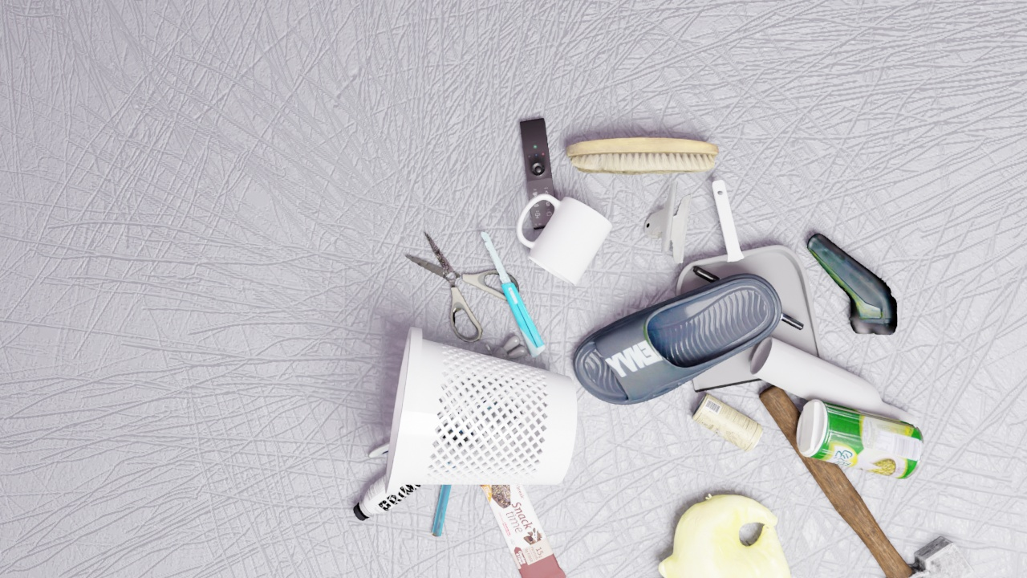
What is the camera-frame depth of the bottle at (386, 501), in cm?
96.5
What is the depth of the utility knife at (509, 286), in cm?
97.2
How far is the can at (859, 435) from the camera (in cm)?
85.0
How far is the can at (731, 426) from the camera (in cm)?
91.5
